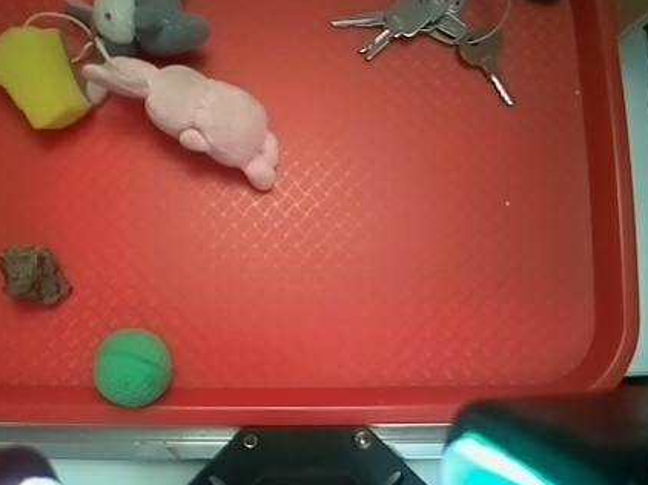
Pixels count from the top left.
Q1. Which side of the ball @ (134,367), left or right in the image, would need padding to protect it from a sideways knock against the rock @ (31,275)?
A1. left

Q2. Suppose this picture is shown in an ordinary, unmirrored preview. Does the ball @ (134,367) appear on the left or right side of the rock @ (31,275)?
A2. right

